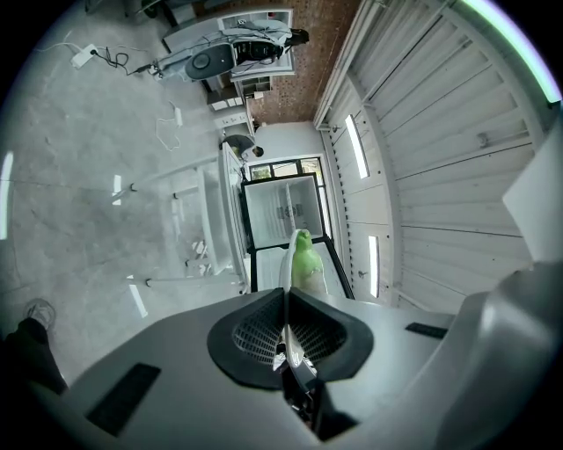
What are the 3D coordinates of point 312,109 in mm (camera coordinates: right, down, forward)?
(813, -3238, 3025)

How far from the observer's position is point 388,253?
2098 mm

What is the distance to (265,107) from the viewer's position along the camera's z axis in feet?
9.021

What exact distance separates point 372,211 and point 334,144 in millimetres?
2304

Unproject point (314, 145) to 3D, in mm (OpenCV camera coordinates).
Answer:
(925, -2377, 3633)

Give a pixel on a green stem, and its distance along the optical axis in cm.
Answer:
(304,259), 11.9 cm

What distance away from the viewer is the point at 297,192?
995 millimetres

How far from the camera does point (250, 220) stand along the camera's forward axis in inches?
30.33

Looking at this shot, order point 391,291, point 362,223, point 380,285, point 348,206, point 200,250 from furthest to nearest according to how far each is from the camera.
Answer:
point 348,206 > point 362,223 > point 380,285 > point 391,291 > point 200,250

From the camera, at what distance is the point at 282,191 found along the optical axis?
0.989m

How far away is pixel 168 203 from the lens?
1030 mm

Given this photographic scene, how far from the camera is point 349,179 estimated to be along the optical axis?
3091 mm

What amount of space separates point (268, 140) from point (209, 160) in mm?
3530

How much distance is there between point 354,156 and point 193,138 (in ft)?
10.414

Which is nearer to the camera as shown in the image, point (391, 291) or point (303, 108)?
point (391, 291)

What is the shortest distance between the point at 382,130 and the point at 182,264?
3371 mm

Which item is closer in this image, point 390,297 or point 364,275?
point 390,297

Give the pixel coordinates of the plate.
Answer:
[287, 264]

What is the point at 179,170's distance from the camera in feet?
2.147
